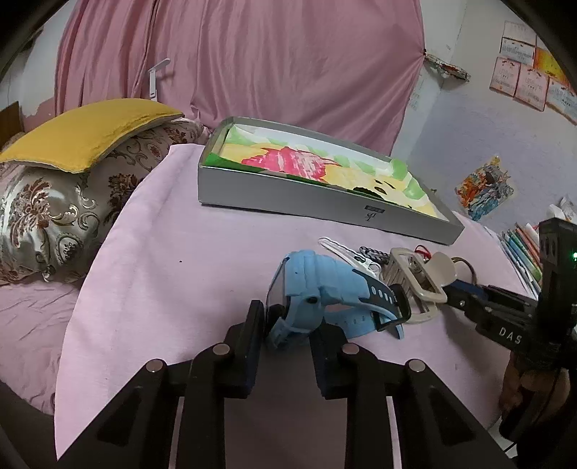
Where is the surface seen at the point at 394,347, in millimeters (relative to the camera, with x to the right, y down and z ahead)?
(78, 68, 134)

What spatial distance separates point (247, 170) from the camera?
165mm

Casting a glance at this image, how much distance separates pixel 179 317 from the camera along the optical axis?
0.112m

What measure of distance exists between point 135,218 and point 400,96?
1.533 metres

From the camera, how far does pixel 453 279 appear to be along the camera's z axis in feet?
0.454

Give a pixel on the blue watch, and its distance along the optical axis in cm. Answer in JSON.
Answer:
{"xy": [317, 289], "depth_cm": 8.7}

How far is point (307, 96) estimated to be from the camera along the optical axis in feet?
3.422

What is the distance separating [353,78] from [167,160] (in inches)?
49.42

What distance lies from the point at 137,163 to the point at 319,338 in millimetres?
598

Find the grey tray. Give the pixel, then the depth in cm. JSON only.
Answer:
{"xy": [289, 202], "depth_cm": 19.2}

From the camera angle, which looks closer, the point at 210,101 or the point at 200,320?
the point at 200,320

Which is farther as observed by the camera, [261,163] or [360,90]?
[360,90]

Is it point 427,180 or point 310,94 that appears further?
point 427,180

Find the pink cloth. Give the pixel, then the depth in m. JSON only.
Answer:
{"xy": [173, 253], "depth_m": 0.144}

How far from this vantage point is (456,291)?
145mm

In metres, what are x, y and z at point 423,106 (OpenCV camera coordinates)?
(0.953, -0.997, 1.058)

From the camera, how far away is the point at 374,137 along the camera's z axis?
122.0 cm

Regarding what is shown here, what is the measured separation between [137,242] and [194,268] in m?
0.051

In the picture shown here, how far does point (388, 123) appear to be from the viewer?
114.9 cm

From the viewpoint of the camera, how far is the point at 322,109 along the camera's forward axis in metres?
1.100
